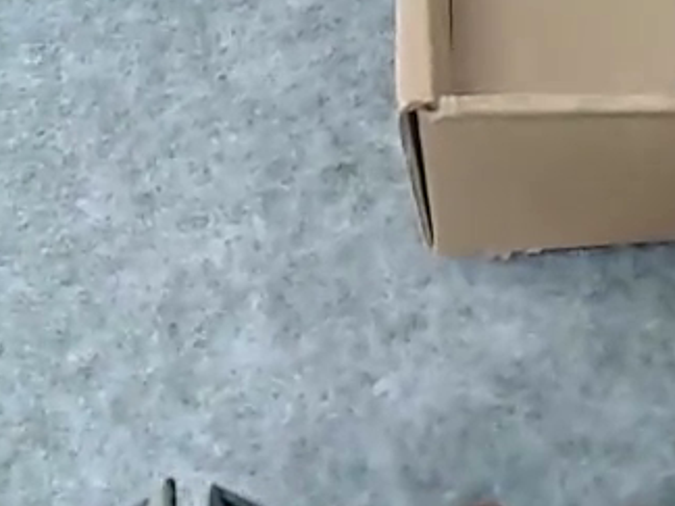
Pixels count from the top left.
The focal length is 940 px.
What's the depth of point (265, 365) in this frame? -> roughly 7.5 inches
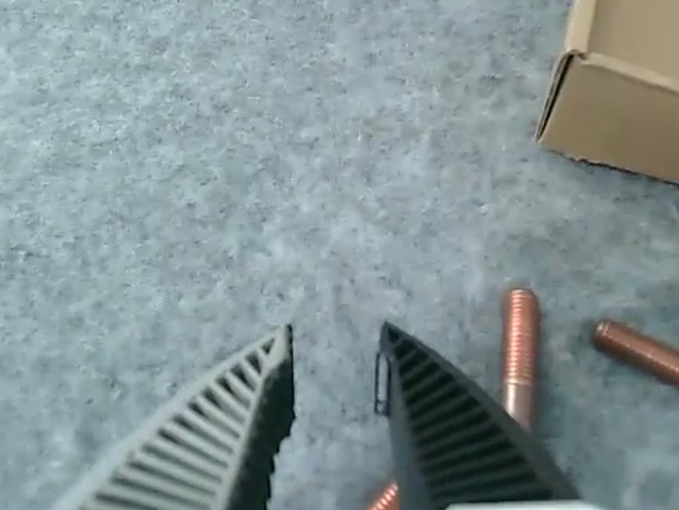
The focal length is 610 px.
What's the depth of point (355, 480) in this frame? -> roughly 6.3 inches
